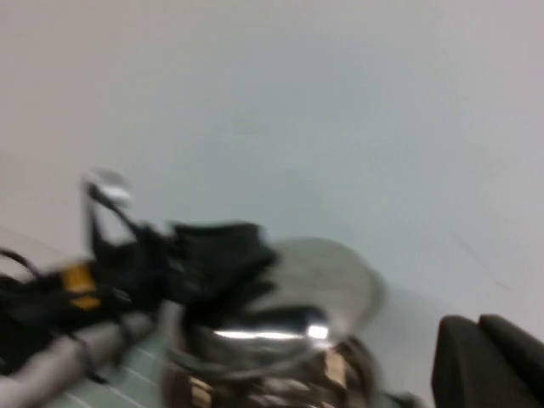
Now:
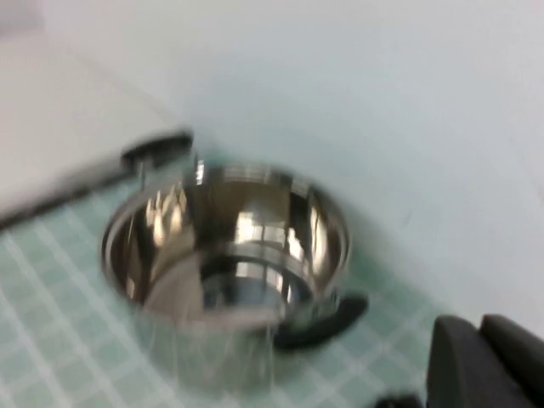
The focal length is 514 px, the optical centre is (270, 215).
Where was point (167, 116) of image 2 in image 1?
hidden
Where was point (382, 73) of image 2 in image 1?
[333, 191]
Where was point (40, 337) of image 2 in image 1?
out of view
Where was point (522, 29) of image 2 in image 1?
[439, 144]
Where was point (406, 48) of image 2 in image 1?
[351, 169]
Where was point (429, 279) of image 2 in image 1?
[399, 358]
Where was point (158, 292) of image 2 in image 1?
out of view
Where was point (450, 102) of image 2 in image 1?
[393, 204]
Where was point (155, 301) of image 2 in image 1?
out of view
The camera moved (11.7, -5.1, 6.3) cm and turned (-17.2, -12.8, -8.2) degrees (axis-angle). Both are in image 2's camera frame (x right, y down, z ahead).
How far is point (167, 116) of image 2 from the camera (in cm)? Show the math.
Match in image 1: hidden, so can't triangulate
Depth: about 88.0 cm
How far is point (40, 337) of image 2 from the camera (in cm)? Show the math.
Match in image 1: out of view, so can't triangulate
Depth: about 54.7 cm
